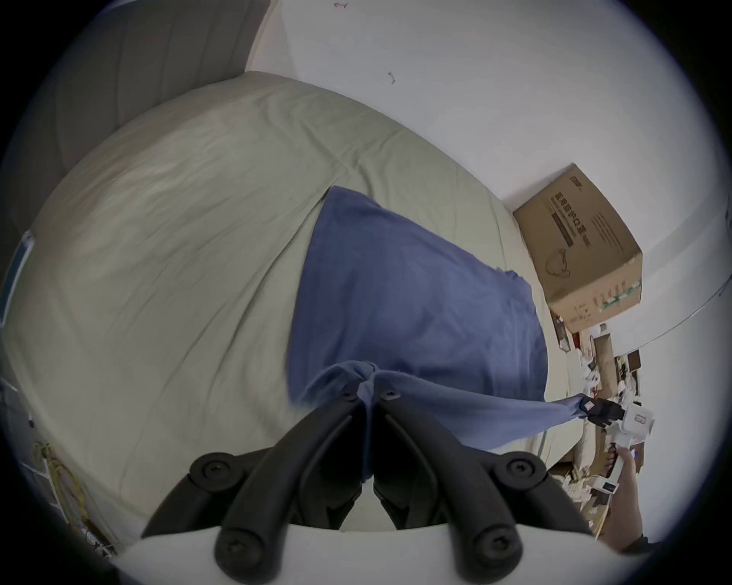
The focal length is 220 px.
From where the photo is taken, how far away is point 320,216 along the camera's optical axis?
0.948ft

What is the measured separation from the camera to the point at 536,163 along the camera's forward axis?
727mm

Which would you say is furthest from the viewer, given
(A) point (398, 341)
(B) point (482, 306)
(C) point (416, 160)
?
(C) point (416, 160)

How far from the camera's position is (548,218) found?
0.78 meters

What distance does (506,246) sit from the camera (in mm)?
639

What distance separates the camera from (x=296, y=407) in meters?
0.18

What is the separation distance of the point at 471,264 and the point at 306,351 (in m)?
0.39

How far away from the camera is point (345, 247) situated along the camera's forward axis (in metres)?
0.29

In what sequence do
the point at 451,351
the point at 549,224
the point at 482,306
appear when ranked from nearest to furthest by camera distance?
the point at 451,351 < the point at 482,306 < the point at 549,224

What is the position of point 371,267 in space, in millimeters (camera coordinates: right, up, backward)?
(7, 36, -293)

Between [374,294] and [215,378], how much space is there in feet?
0.67

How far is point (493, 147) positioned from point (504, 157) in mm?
83

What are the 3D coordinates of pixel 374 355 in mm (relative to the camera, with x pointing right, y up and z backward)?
(10, -70, -239)

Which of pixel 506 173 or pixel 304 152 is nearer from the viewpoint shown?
pixel 304 152

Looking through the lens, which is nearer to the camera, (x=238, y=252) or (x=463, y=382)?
(x=238, y=252)

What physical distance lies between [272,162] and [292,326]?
27.6 cm

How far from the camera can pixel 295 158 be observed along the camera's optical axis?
32.2 cm

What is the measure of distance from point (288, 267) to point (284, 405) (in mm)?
148

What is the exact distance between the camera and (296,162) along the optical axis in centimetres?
31.9

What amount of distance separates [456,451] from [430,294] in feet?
0.95

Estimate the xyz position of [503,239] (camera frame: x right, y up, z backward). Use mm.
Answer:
(486, 192, -654)

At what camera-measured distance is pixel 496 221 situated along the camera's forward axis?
70.7 centimetres

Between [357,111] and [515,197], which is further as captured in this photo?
[515,197]
